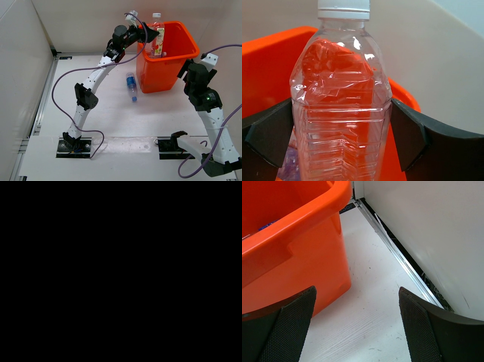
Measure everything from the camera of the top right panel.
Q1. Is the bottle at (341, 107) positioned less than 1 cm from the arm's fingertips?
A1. no

